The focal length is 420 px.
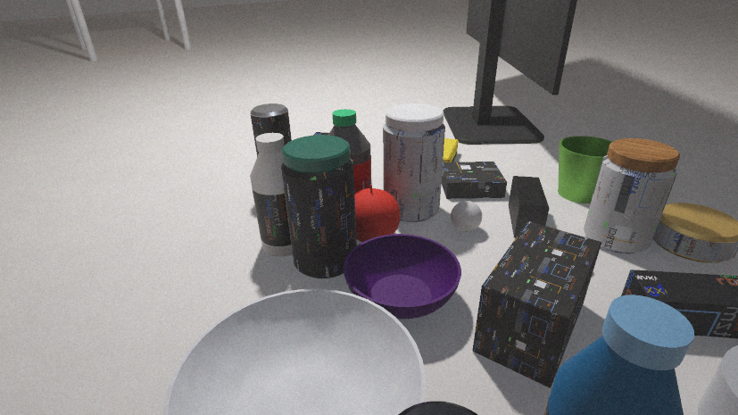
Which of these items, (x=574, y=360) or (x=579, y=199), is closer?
(x=574, y=360)

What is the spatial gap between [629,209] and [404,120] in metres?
0.269

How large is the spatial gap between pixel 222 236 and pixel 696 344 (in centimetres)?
52.0

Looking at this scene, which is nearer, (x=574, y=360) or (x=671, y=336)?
(x=671, y=336)

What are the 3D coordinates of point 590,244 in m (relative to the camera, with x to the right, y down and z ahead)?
(0.201, 0.034, 0.390)

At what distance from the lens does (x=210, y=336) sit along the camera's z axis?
348 millimetres

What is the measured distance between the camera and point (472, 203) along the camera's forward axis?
53.6cm

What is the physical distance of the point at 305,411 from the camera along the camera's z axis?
1.077ft

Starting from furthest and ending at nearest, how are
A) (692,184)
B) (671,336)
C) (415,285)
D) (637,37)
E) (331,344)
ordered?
1. (637,37)
2. (692,184)
3. (415,285)
4. (331,344)
5. (671,336)

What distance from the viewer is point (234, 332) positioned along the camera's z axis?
364 mm

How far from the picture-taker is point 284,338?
1.247 feet

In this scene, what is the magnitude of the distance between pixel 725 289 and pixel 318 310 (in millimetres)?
372

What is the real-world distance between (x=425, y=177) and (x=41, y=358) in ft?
1.441

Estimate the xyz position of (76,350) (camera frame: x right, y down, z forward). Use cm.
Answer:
(-27.3, 13.3, 38.9)

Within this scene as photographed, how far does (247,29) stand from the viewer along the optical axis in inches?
96.71

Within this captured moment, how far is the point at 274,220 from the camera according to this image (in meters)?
0.486

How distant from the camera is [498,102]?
105.6cm
